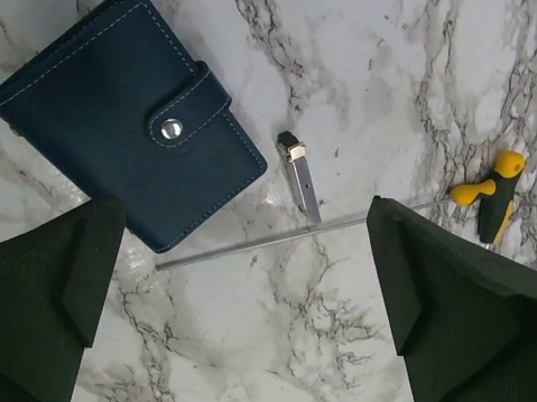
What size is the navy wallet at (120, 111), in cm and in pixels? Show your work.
True size: about 10.5 cm
Endpoints: (56, 40), (211, 213)
Size in pixels = sqrt((211 - 56)^2 + (213 - 40)^2) = 232 px
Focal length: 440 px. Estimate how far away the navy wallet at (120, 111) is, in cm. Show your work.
Depth = focal length * true size / size in pixels = 440 * 10.5 / 232 = 19.9 cm
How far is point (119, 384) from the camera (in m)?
0.271
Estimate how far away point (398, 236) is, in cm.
11.6
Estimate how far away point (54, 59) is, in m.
0.165
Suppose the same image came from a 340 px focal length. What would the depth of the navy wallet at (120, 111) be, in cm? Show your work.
Depth = focal length * true size / size in pixels = 340 * 10.5 / 232 = 15.4 cm
